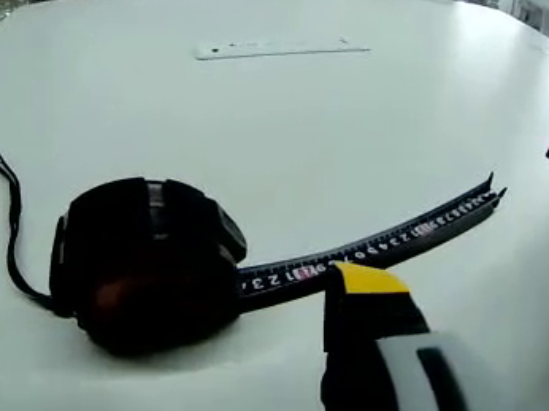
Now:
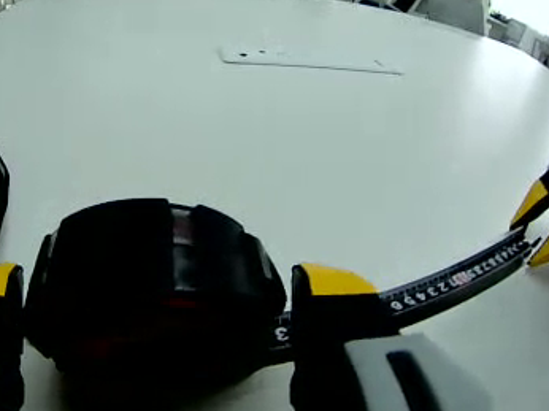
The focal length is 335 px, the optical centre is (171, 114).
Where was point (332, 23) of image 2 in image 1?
[303, 6]
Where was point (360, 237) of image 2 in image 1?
[332, 201]
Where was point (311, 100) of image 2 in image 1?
[283, 84]
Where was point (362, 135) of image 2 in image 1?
[332, 111]
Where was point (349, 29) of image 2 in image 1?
[320, 10]
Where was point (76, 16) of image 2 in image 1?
[58, 29]
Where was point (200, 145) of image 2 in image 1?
[183, 136]
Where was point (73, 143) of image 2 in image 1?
[71, 148]
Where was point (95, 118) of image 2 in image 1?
[88, 123]
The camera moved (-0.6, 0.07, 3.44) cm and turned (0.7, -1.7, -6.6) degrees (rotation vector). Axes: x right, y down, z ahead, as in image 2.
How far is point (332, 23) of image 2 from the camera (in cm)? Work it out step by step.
Same point in image 1: (303, 6)
Lens distortion: too large to triangulate
Depth by eye ≈ 66.7 cm
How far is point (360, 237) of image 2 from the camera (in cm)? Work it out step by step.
Same point in image 1: (332, 201)
Lens distortion: too large to triangulate
Depth by eye ≈ 18.0 cm
